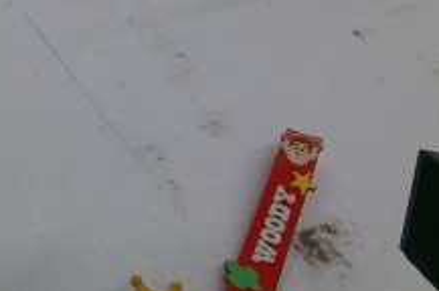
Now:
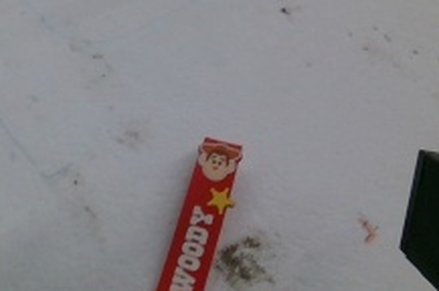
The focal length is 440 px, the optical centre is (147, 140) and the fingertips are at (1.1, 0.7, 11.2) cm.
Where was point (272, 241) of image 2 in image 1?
[348, 230]
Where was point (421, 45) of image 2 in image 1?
out of view
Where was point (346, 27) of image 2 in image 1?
[418, 52]
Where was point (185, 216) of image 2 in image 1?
[269, 194]
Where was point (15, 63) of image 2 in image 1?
[105, 54]
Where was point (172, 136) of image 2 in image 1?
[252, 129]
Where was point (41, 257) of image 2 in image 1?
[127, 219]
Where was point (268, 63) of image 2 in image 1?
[342, 76]
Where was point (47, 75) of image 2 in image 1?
[134, 66]
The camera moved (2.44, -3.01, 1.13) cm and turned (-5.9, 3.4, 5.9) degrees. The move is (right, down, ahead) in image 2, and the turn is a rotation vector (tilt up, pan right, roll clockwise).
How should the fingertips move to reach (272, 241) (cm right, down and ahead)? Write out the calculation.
In image 1: (348, 230)
Lens distortion: small
Corrected for the turn = (348, 230) rotated by (5.9, -3.4, -5.9) degrees = (320, 163)
Shift in y = 163 - 241 = -78 px
Pixels from centre = 163 - 140 = 23 px
Depth = (focal length * move down - pixels from centre * move ahead) / shift = (440 * (-3.01) - 23 * 1.13) / (-78) = (-1324.4 - 25.99) / (-78) = -1350.39 / (-78) = 17.3 cm
Right of the camera = (x - centre x) * depth / focal length = (272 - 147) * 17.3 / 440 = 4.9 cm
Down from the camera = (y - centre y) * depth / focal length = (241 - 140) * 17.3 / 440 = 4.0 cm
From the fingertips = (right, down, depth) - fingertips = (4.9, 4.0, 17.3) - (1.1, 0.7, 11.2) = (3.8, 3.3, 6.1) cm
Is that point where the fingertips would close? no
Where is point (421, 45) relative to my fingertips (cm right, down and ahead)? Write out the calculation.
In image 1: out of view, so can't triangulate
Estimated depth: about 24.5 cm
Right of the camera = (x - centre x) * depth / focal length = (421 - 147) * 24.5 / 440 = 15.3 cm
Down from the camera = (y - centre y) * depth / focal length = (45 - 140) * 24.5 / 440 = -5.3 cm
From the fingertips = (right, down, depth) - fingertips = (15.3, -5.3, 24.5) - (1.1, 0.7, 11.2) = (14.2, -6.0, 13.3) cm
Is that point where the fingertips would close? no
